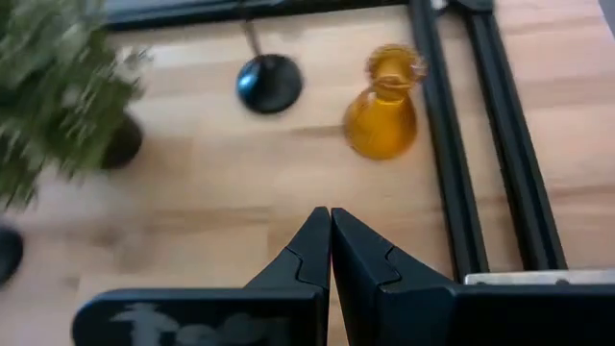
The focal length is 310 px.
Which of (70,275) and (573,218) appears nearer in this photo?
(573,218)

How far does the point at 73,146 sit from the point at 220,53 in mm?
198

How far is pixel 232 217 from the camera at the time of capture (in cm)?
28.7

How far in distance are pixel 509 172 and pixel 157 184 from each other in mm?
318

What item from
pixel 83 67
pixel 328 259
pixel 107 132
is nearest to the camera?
pixel 328 259

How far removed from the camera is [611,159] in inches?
9.90

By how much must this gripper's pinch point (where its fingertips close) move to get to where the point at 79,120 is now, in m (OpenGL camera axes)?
(-0.148, 0.049, -0.079)

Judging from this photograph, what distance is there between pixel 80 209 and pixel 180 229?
112 mm

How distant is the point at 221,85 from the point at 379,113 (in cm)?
17.5

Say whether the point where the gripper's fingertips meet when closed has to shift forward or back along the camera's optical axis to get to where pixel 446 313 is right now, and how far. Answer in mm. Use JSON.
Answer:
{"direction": "back", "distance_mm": 70}

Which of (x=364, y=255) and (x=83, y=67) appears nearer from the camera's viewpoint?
(x=364, y=255)

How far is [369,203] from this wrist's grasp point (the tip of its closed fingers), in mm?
171

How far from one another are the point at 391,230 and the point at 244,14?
0.278 m

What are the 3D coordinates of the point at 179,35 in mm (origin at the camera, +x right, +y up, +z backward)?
(-147, 158, -360)

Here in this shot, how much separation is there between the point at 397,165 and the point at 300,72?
0.445 ft

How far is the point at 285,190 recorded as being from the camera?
0.288m

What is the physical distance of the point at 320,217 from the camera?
0.313 feet

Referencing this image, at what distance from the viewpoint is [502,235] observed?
0.813 feet

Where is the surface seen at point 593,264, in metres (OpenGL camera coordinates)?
(0.212, -0.068, -0.228)

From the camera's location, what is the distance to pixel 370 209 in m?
0.272

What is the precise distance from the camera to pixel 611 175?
248mm

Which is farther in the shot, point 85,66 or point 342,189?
point 342,189

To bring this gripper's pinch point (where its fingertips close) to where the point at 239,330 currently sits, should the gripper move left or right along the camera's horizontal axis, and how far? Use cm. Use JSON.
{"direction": "left", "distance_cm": 1.8}

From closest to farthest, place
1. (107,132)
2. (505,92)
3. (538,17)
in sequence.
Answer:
(107,132)
(505,92)
(538,17)

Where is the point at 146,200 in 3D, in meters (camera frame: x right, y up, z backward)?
(-0.155, -0.028, -0.304)

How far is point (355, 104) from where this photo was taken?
28.0 cm

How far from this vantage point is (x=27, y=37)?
0.547 feet
